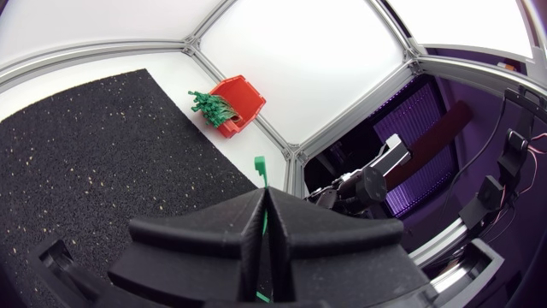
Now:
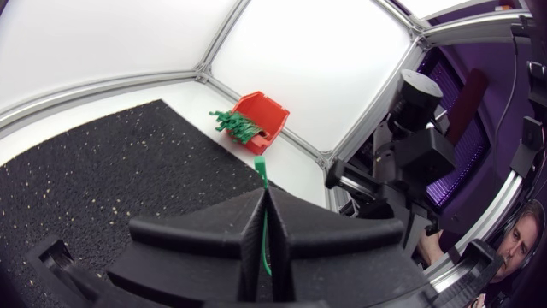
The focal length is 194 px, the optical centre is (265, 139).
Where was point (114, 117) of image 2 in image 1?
[97, 84]
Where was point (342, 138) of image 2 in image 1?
[312, 135]
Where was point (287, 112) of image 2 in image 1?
[264, 100]
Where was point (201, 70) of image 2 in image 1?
[190, 42]
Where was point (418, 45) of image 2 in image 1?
[409, 67]
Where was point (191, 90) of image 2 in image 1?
[176, 61]
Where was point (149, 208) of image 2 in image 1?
[121, 180]
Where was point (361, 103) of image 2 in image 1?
[338, 106]
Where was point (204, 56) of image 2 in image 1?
[196, 29]
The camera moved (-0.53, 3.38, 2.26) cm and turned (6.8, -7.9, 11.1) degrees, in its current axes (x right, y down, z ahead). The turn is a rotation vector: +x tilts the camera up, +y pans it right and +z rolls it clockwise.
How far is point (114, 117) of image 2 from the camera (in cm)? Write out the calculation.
Same point in image 1: (97, 84)
Lens distortion: too large to triangulate
Depth ≈ 32.2 cm
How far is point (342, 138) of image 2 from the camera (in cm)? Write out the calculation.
Same point in image 1: (312, 135)
Lens distortion: small
Corrected for the turn = (312, 135) rotated by (-6.8, 7.9, -11.1) degrees = (342, 146)
Parallax in y = 146 − 138 = 8 px, too small to triangulate
Depth ≈ 80.8 cm
